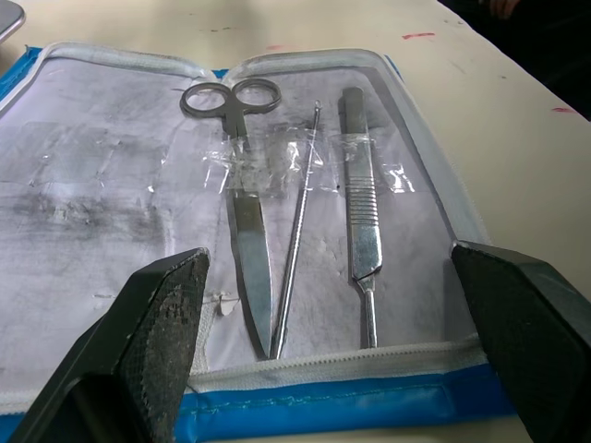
Input: I want to know how far the thin probe at (295, 242) is from the camera.
Output: 106 millimeters
Input: Is point (147, 401) at less than 30 millimeters from the camera? (yes/no)
Output: no
Input: From where the camera stands, is the flat scalpel handle at (360, 208) or point (345, 370) closer?
Output: point (345, 370)
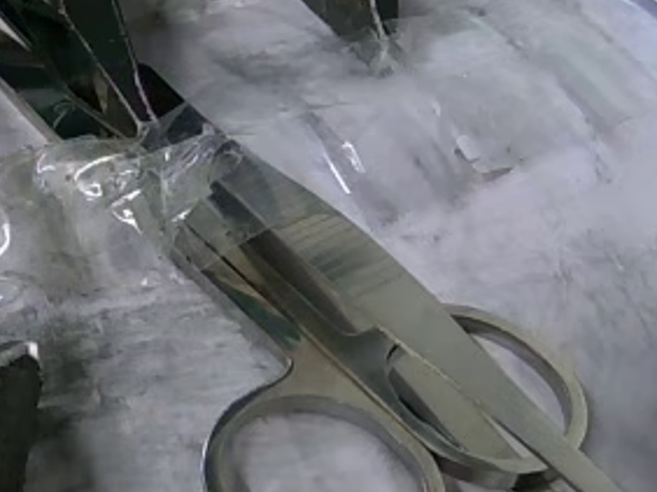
Input: I want to know how far point (82, 311) is from the camera.
Output: 112 millimeters
Input: Is point (119, 162) at less than 60 millimeters from the camera? (yes/no)
Output: no
